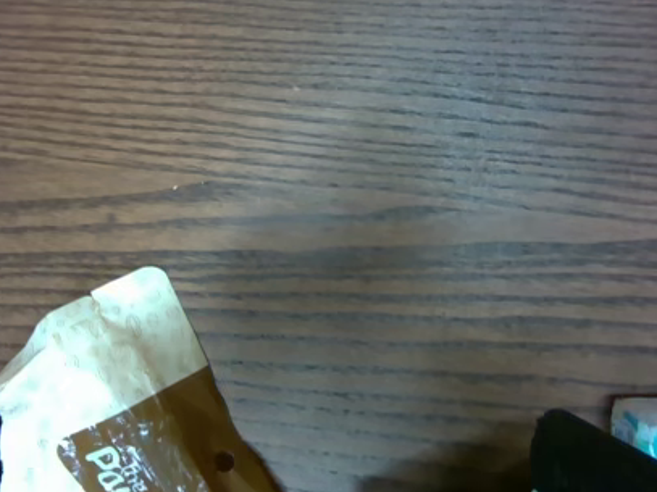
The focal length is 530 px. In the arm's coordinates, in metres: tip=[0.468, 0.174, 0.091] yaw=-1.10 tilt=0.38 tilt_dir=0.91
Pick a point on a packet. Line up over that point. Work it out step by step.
Packet: pixel (129, 462)
Where the gripper would land: (326, 318)
Error right in the image ≈ -0.067 m
Error up in the image ≈ -0.050 m
Image right, in the arm's axes = (cos(yaw), sin(yaw)) = (cos(-1.10), sin(-1.10)) = (0.454, -0.891)
Image up, in the arm's axes = (-sin(yaw), cos(yaw)) = (0.891, 0.454)
Move = error right * image right + error up * image up = -0.067 * (0.454, -0.891) + (-0.050) * (0.891, 0.454) = (-0.075, 0.037) m
New position = tip + move = (0.468, 0.174) + (-0.075, 0.037) = (0.393, 0.211) m
Distance to move = sqrt((-0.075)^2 + 0.037^2) = 0.084 m
Lined up already (within 0.02 m)? 0.084 >= 0.02, so no
